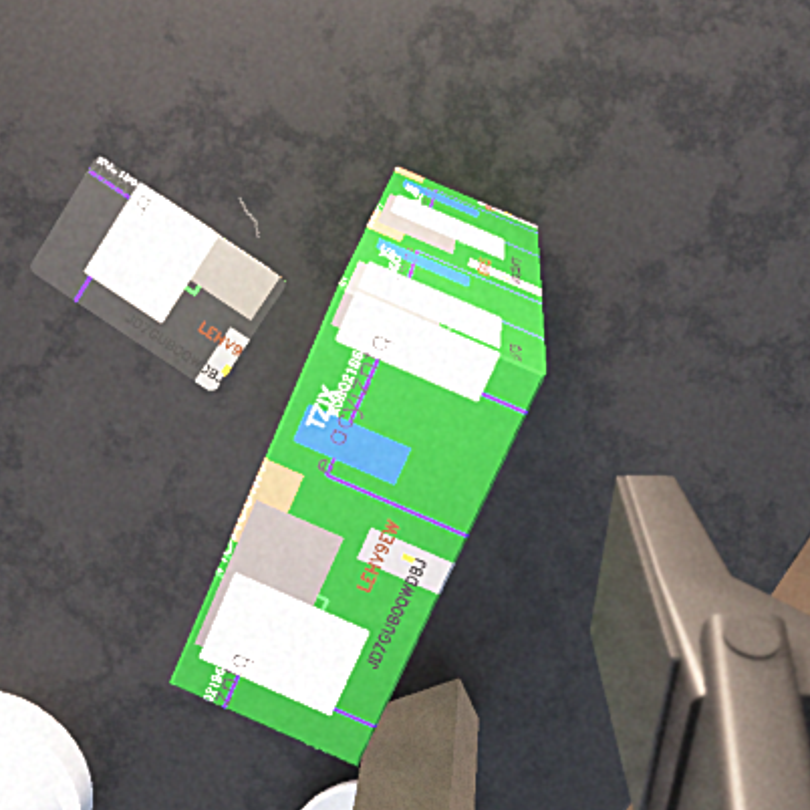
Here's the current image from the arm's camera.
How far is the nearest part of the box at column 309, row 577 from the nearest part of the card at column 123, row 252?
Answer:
2 centimetres
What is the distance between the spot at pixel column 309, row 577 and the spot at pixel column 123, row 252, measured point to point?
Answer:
21 centimetres
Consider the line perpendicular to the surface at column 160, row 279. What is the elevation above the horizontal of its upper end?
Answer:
90 deg
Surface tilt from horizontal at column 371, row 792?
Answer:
90 deg
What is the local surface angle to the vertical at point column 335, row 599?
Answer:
90 deg
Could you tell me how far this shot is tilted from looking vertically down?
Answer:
19 deg
